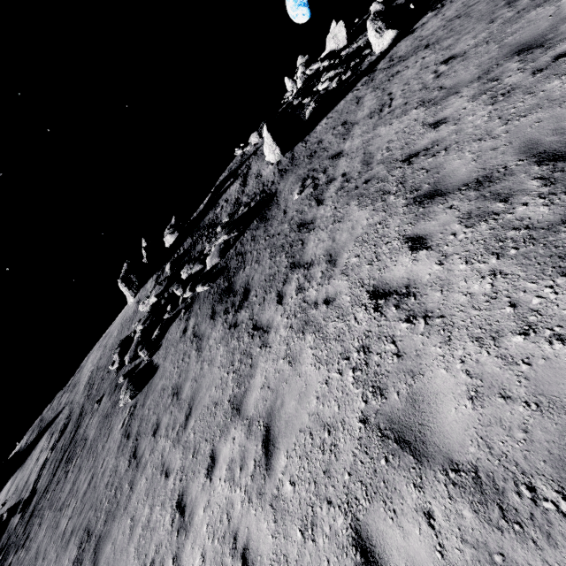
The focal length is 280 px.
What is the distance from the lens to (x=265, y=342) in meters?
7.09

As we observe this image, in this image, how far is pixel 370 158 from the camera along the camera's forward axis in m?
8.86

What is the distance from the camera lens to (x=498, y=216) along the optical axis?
373cm

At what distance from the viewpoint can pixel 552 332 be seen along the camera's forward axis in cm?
251

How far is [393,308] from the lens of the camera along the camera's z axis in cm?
424

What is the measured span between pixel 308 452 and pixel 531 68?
7.78 m

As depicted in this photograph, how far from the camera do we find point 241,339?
8.16 metres

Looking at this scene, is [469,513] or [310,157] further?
[310,157]

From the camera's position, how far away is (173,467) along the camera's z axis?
6.86 meters

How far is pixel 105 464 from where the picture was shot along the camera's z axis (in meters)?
10.1

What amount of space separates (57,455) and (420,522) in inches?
765

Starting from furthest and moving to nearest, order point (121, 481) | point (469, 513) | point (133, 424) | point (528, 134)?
point (133, 424) → point (121, 481) → point (528, 134) → point (469, 513)

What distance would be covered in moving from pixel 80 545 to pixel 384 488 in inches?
400

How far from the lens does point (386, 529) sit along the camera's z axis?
2.63 metres

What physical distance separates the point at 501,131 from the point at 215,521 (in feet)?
26.6

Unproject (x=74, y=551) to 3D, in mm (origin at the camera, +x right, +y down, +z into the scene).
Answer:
(-5991, 7721, 8141)

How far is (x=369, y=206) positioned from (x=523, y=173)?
3.26 m

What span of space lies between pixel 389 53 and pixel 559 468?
20.5m

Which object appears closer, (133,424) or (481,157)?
(481,157)

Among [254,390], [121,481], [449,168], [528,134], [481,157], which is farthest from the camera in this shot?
[121,481]

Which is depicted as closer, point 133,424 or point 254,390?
point 254,390

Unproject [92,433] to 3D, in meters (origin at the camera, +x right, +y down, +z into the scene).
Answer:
(-8.75, 6.92, 12.99)

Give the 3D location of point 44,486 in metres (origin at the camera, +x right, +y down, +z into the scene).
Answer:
(-11.49, 9.83, 13.65)
